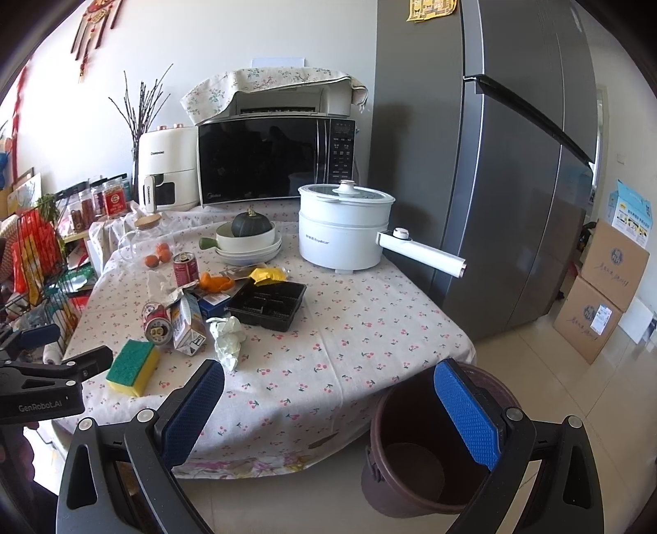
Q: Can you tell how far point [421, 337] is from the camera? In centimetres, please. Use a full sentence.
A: Point [421, 337] has a depth from the camera of 41.0 centimetres.
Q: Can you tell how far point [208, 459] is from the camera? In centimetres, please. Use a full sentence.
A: Point [208, 459] has a depth from the camera of 27.7 centimetres.
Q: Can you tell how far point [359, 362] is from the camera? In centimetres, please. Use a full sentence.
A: Point [359, 362] has a depth from the camera of 35.5 centimetres.
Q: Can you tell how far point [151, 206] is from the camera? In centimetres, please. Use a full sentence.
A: Point [151, 206] has a depth from the camera of 60.6 centimetres.
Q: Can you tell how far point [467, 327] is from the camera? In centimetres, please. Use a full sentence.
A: Point [467, 327] has a depth from the camera of 72.2 centimetres.
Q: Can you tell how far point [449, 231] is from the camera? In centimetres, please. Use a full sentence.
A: Point [449, 231] has a depth from the camera of 57.4 centimetres.
